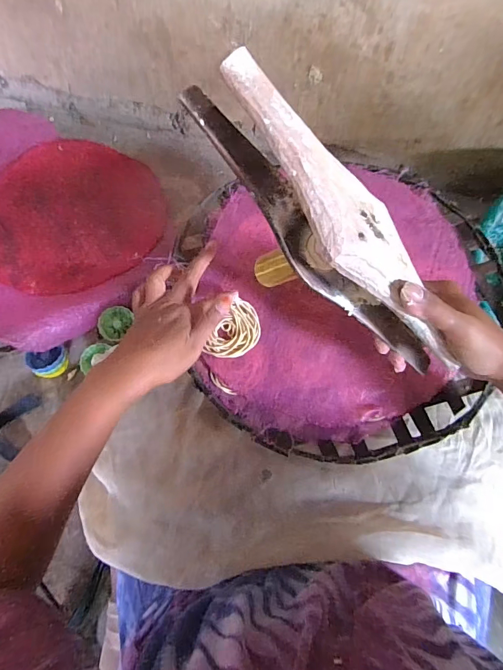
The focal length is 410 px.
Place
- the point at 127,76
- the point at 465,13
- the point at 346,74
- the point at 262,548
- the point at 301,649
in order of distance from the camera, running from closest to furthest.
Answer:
1. the point at 301,649
2. the point at 262,548
3. the point at 465,13
4. the point at 346,74
5. the point at 127,76

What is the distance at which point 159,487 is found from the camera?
46.9 centimetres

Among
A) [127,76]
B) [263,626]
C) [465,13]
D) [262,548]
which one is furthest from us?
[127,76]

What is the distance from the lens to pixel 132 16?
2.306ft

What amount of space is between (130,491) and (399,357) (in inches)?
13.23

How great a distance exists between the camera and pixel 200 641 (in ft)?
0.957

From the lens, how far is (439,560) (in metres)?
0.458

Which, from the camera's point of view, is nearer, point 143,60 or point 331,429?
point 331,429

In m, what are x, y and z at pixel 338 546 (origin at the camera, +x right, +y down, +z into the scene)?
(0.092, 0.225, 0.433)

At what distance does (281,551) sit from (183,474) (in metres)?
0.137

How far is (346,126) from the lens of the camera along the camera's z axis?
0.801 meters

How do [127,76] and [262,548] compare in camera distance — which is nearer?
[262,548]

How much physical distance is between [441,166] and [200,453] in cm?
74.5

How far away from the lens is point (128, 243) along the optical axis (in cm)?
78.0

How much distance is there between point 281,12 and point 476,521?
780mm

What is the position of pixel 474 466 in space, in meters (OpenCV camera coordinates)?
(0.286, 0.169, 0.525)

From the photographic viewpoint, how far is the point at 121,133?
0.916 metres

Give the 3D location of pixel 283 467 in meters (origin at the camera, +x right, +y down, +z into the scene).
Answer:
(0.038, 0.162, 0.499)

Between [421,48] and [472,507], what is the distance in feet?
2.228

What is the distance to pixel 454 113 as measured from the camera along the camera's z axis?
0.732 meters

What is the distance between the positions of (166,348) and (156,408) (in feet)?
0.567

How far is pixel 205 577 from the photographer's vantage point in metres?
0.423

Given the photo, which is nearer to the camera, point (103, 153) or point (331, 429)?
point (331, 429)
